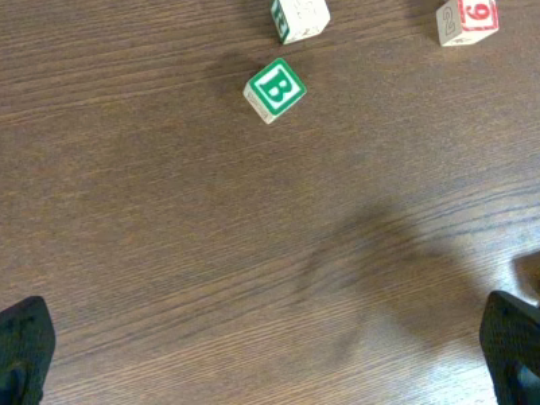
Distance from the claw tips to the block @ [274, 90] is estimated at 21 centimetres.
